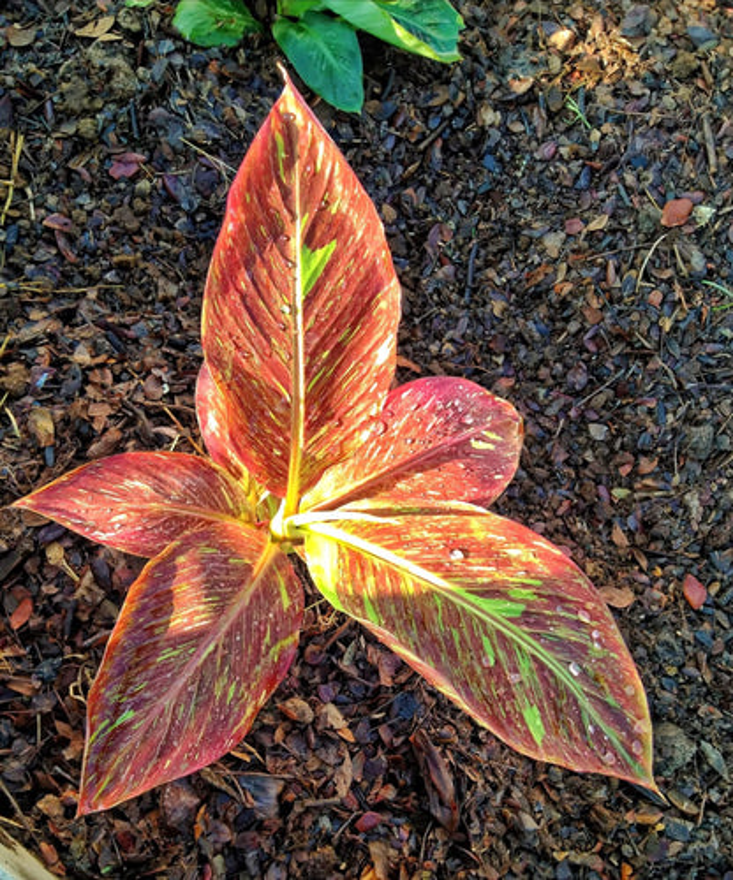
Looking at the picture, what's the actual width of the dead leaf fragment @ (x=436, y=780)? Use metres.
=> Just about 0.017 metres.
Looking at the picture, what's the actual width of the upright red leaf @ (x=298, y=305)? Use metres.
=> Just about 0.097 metres.
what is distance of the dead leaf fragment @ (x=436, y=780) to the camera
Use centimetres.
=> Around 72.1 centimetres.
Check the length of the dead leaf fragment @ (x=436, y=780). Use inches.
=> That's around 2.4 inches.
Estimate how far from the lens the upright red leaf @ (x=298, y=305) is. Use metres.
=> Close to 0.618 metres.
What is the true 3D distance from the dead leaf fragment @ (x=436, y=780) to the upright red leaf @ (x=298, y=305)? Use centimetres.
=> The distance is about 30.1 centimetres.
